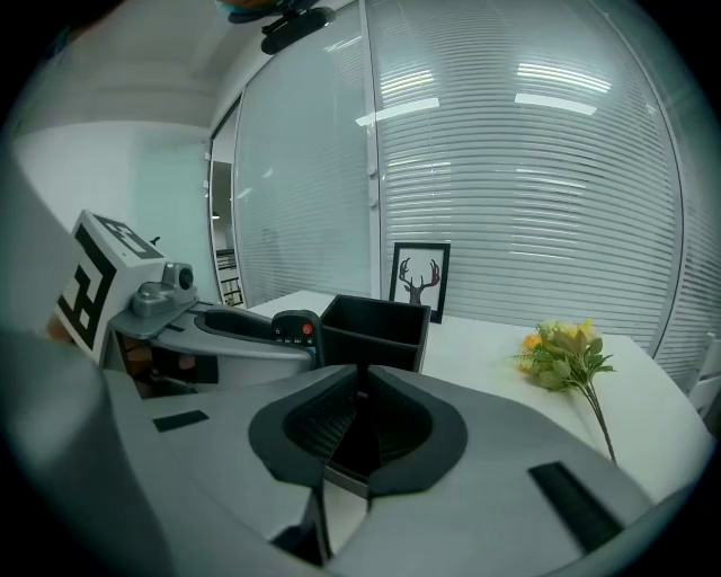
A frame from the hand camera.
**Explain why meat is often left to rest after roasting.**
Resting lets the juices settle back through the meat so that it stays moist when sliced.

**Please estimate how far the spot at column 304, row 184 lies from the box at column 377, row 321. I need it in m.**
0.660 m.

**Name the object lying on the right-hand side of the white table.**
It is a small bunch of yellow and orange flowers with green leaves.

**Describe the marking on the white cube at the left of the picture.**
The white cube has bold, blocky black marker patterns printed on its faces.

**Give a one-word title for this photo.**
Gripper

